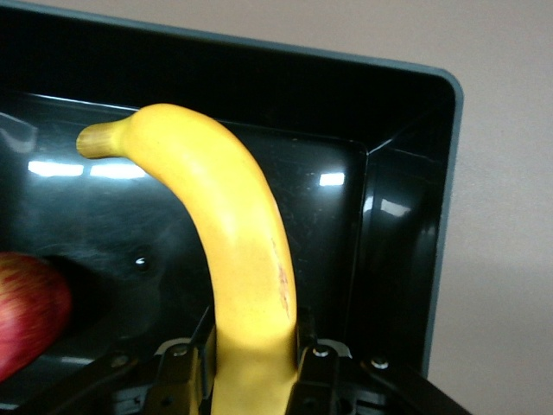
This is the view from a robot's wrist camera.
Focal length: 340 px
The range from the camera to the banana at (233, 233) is thirteen centimetres.
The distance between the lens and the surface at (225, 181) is thirteen centimetres.
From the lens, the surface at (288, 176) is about twenty-four centimetres away.
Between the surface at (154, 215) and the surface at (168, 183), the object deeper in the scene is the surface at (154, 215).
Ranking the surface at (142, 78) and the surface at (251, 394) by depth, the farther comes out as the surface at (142, 78).
